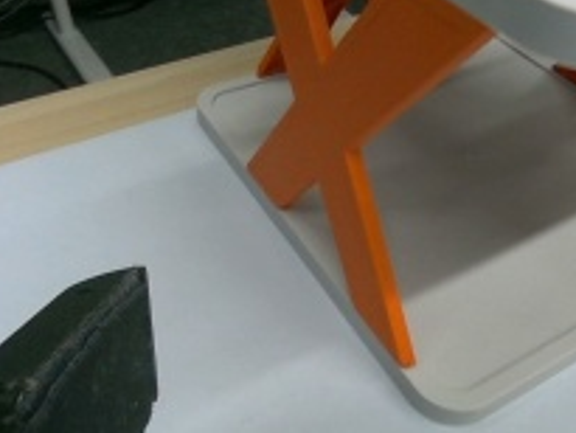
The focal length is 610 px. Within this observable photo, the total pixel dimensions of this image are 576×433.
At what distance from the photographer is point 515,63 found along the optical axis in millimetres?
426

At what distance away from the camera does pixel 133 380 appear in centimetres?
8.7

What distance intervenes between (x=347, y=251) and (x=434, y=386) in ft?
0.22

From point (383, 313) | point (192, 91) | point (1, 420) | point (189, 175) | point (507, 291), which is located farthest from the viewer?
point (192, 91)

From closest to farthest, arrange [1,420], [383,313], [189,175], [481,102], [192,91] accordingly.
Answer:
[1,420] < [383,313] < [189,175] < [481,102] < [192,91]

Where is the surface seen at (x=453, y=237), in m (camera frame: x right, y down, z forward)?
(0.085, 0.011, 0.306)

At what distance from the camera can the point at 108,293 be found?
0.08 m

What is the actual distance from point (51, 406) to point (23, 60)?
185.0cm

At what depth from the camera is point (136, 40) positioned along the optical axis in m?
1.81

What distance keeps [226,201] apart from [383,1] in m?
0.18

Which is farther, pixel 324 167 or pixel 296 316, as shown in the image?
pixel 296 316

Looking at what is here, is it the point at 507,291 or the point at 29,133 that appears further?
the point at 29,133

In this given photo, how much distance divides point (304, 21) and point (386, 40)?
0.153ft

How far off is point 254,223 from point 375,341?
99 millimetres

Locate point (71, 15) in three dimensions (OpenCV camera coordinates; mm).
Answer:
(-632, -589, 1910)

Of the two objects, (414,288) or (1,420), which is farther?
(414,288)

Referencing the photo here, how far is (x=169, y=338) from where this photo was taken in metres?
0.27

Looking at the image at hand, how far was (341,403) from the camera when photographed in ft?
0.81

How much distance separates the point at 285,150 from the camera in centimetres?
28.0

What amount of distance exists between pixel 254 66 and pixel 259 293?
242 mm

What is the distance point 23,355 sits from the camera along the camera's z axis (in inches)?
2.77

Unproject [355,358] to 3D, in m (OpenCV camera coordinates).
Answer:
(0.030, 0.063, 0.264)

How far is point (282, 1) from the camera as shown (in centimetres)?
23.3
